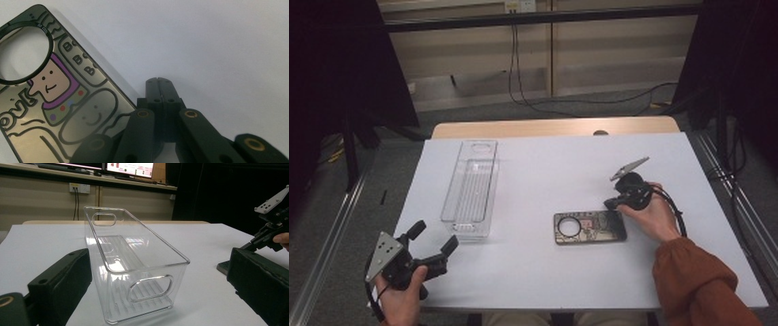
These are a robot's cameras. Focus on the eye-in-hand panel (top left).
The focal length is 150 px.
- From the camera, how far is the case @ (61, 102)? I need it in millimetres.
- Roughly 95 millimetres.
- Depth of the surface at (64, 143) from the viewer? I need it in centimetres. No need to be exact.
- Roughly 9 centimetres.
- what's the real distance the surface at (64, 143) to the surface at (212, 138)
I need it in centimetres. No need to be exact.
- Around 8 centimetres.
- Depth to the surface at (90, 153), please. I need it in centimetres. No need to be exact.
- Around 5 centimetres.
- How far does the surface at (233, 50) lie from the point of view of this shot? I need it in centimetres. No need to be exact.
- 12 centimetres from the camera.
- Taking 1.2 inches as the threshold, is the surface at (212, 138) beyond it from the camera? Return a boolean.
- True
